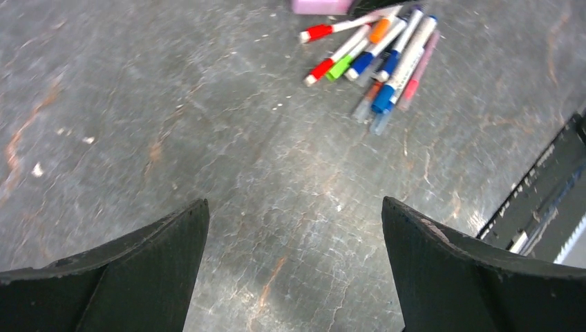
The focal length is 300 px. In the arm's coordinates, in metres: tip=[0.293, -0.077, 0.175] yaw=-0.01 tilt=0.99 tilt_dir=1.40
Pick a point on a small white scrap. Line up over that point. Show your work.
Small white scrap: pixel (37, 172)
Spot straight below the gripper: (257, 199)
Offset right in the image ≈ -0.193 m
Offset up in the image ≈ 0.024 m
Image right, in the arm's axes = (cos(yaw), sin(yaw)) = (cos(-0.01), sin(-0.01)) = (1.000, -0.010)
Image up, in the arm's axes = (-sin(yaw), cos(yaw)) = (0.010, 1.000)
Move = offset right × image right + offset up × image up = -0.193 × (1.000, -0.010) + 0.024 × (0.010, 1.000) = (-0.193, 0.026) m
Target = tip + move = (0.293, -0.077) + (-0.193, 0.026) = (0.100, -0.051) m
Length of the move = √((-0.193)² + 0.026²) = 0.195 m
Lined up before the move (within 0.02 m)? 0.195 ≥ 0.02, so no
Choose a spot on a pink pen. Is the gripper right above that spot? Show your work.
Pink pen: pixel (403, 105)
Spot straight below the gripper: (257, 199)
Offset right in the image ≈ 0.180 m
Offset up in the image ≈ 0.113 m
Image right, in the arm's axes = (cos(yaw), sin(yaw)) = (cos(-0.01), sin(-0.01)) = (1.000, -0.010)
Image up, in the arm's axes = (-sin(yaw), cos(yaw)) = (0.010, 1.000)
Move = offset right × image right + offset up × image up = 0.180 × (1.000, -0.010) + 0.113 × (0.010, 1.000) = (0.181, 0.111) m
Target = tip + move = (0.293, -0.077) + (0.181, 0.111) = (0.474, 0.034) m
Length of the move = √(0.181² + 0.111²) = 0.212 m
Lined up (within 0.02 m)? 0.212 ≥ 0.02, so no
